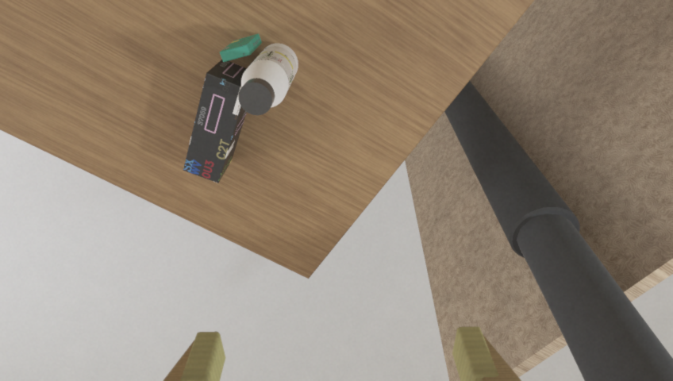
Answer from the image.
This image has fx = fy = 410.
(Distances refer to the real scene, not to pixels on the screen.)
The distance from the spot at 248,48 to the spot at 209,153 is 12.8 cm.
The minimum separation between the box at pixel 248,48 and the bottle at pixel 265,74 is 0.6 cm.
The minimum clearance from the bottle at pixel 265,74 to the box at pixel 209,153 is 0.5 cm.
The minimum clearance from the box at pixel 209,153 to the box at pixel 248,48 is 1.6 cm.
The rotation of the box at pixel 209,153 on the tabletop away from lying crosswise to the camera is 68 degrees.
